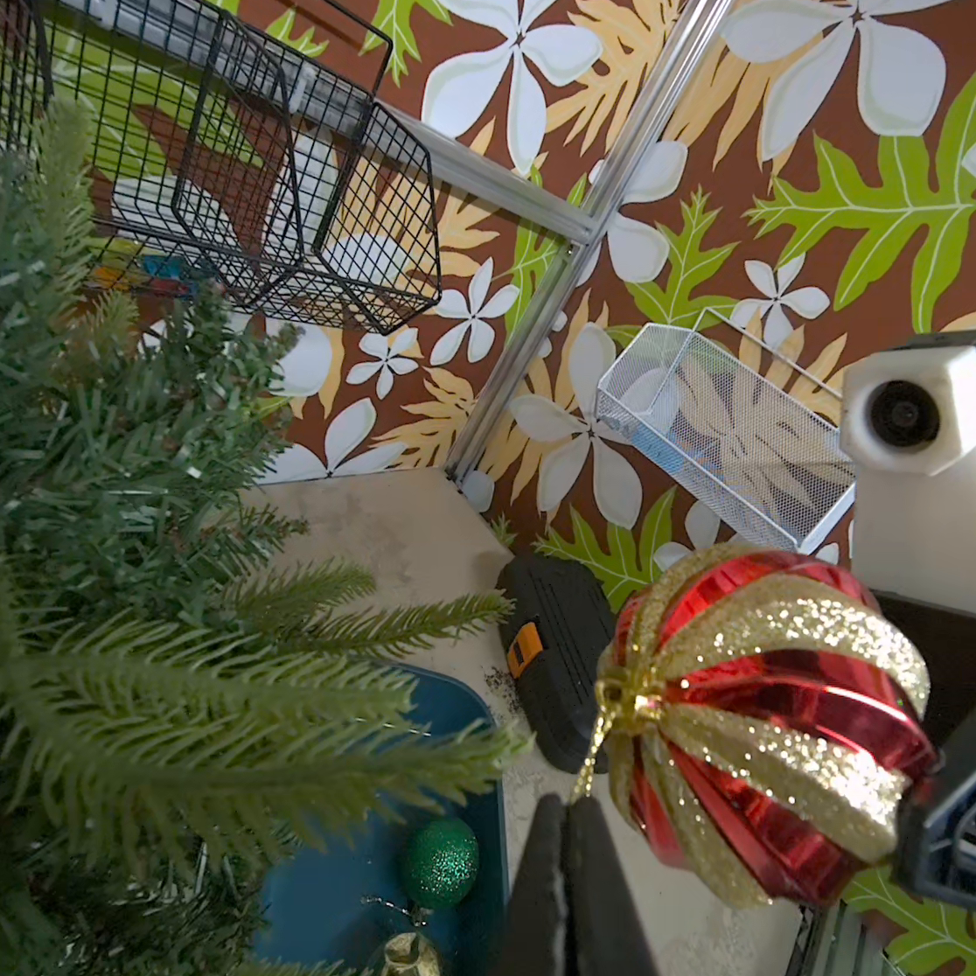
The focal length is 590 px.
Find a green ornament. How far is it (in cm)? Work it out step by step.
Pixel: (439, 858)
Opposite edges: (398, 871), (477, 856)
Apparent size = √((477 - 398)² + (871 - 856)²) = 80 px
Actual size ≈ 5.9 cm
Depth = focal length × actual size / apparent size = 590 × 5.9 / 80 = 43.5 cm
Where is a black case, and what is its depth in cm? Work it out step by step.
Pixel: (555, 591)
Opposite edges: (555, 559), (562, 769)
Apparent size = √((562 - 555)² + (769 - 559)²) = 210 px
Actual size ≈ 23.9 cm
Depth = focal length × actual size / apparent size = 590 × 23.9 / 210 = 67.1 cm
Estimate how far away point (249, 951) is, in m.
0.201
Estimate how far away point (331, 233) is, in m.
0.510
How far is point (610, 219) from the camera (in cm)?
77.1
